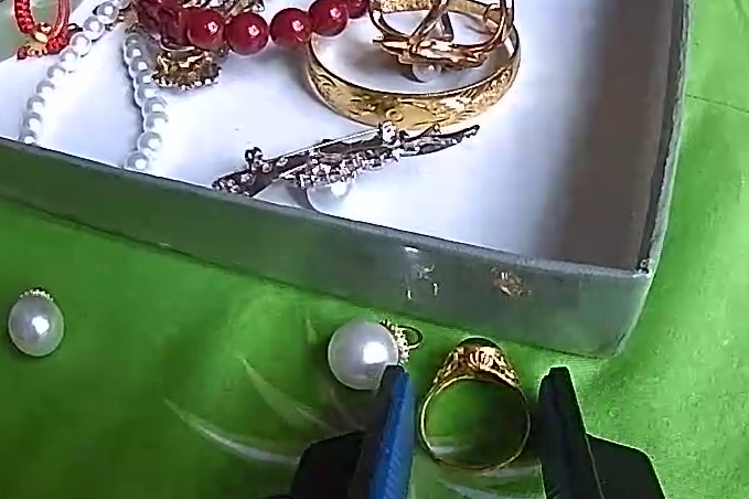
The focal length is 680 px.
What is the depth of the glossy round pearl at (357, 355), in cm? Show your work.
True size: about 1.4 cm
Opposite edges: (336, 380), (384, 326)
Size in pixels = sqrt((384 - 336)^2 + (380 - 326)^2) = 72 px
Distance from the camera = focal length * true size / size in pixels = 680 * 1.4 / 72 = 13.2 cm
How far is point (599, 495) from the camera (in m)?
0.082
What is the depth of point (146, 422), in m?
0.124
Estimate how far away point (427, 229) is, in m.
0.155
